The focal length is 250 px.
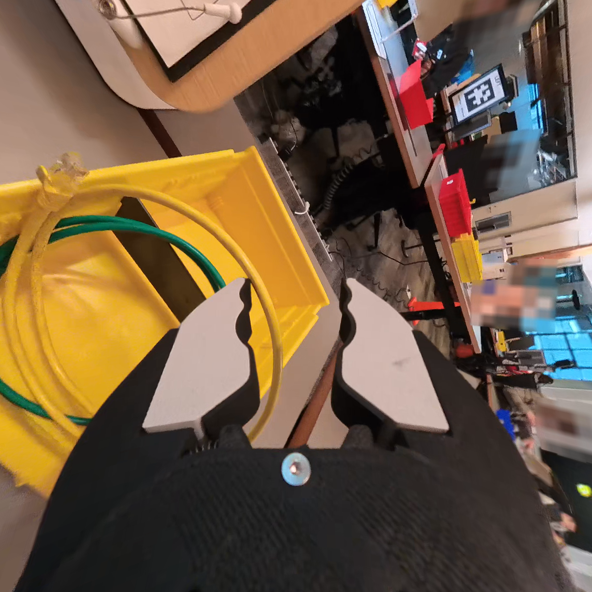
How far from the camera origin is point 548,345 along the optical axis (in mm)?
4960

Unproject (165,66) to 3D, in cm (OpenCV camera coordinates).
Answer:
(-10.7, -18.8, 20.3)

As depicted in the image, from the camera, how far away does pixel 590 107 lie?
4.558 meters

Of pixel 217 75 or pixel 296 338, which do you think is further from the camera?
pixel 296 338

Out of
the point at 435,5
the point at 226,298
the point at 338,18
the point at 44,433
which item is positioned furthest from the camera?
the point at 435,5

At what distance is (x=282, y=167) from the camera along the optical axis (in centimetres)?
158.9

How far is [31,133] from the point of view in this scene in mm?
216

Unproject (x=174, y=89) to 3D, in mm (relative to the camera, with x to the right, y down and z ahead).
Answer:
(-105, -178, 214)

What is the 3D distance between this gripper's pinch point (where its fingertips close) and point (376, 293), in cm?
244.5

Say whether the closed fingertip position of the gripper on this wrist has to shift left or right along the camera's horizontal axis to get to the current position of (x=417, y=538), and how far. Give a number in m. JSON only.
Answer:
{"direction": "right", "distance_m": 0.020}

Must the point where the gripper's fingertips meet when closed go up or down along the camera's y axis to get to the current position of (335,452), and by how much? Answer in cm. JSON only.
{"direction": "down", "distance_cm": 4.1}

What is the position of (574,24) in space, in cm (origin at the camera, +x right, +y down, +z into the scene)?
(464.3, -453.5, 414.4)

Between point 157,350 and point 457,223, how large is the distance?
1.662 metres

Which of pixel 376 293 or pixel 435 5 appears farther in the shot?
pixel 376 293

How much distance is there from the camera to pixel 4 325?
0.183 meters

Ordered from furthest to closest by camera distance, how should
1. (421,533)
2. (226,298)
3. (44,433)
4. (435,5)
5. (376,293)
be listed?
(376,293) → (435,5) → (44,433) → (226,298) → (421,533)

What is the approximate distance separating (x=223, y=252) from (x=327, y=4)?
255 millimetres

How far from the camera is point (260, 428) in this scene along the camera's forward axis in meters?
0.170

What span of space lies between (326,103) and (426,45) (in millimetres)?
553

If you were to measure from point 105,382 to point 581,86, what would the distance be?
7.801 m

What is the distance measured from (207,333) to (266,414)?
0.328 ft

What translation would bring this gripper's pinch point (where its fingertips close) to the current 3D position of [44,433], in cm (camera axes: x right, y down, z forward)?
(-17.0, 10.0, 2.3)

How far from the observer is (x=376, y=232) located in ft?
7.908

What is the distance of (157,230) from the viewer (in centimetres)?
18.9

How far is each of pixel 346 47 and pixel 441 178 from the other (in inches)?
34.70

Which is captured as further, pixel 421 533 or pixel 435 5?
pixel 435 5

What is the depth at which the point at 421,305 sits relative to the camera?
2952 mm
